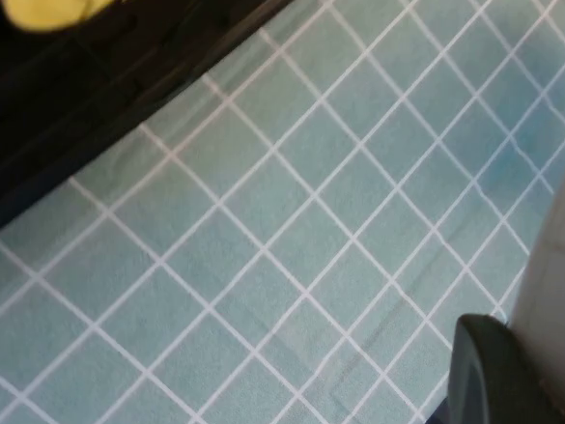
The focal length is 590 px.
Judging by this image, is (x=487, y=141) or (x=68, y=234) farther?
(x=487, y=141)

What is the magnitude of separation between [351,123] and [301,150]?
3.9 cm

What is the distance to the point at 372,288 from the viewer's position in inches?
14.97

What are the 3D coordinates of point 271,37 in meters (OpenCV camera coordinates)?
(-0.006, -0.100, 0.338)

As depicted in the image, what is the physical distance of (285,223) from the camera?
0.349m

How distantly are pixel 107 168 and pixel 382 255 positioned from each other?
182 mm

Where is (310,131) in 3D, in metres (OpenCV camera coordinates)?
(0.017, -0.048, 0.352)

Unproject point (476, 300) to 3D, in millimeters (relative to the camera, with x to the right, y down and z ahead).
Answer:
(138, 63, 418)

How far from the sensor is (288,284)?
0.353 metres

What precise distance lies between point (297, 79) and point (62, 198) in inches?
5.83

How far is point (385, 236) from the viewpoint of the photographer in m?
0.382

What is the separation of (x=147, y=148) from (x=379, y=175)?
0.149m

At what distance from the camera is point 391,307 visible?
1.272 feet

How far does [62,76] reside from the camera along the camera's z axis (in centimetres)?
27.3

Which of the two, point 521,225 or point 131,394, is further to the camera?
point 521,225

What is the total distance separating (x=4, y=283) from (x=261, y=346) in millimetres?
143

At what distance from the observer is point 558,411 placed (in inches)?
3.09

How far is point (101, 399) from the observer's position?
0.307m

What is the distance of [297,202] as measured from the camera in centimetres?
35.2

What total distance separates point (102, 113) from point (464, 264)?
262mm

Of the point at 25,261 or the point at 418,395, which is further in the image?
the point at 418,395
